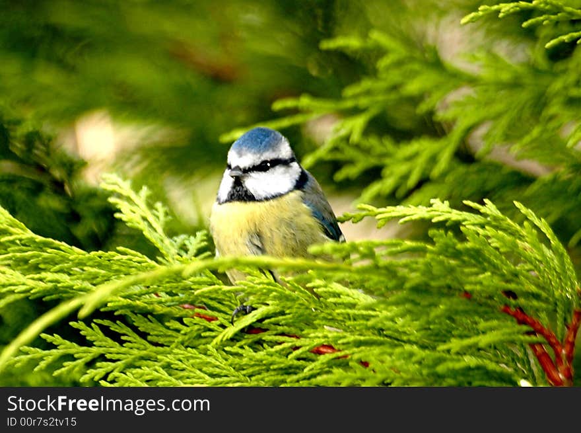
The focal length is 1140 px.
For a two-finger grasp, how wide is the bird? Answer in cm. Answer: It measures about 4.9 cm.
